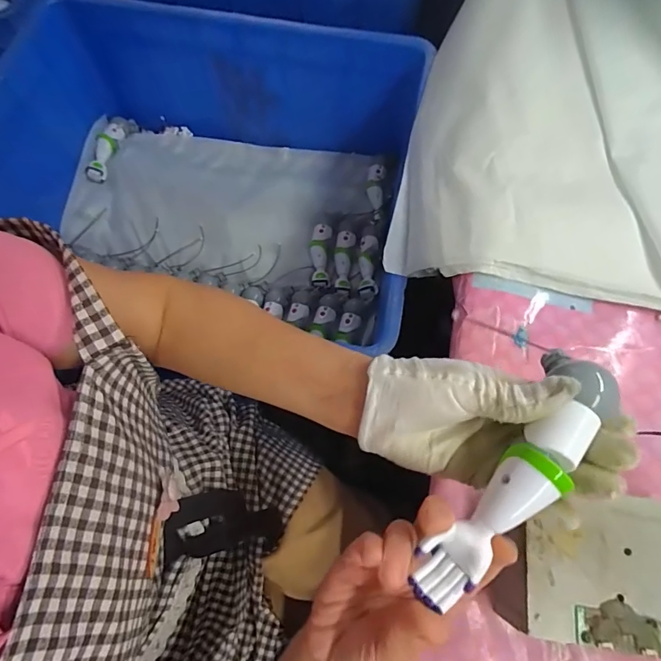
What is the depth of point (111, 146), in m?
0.782
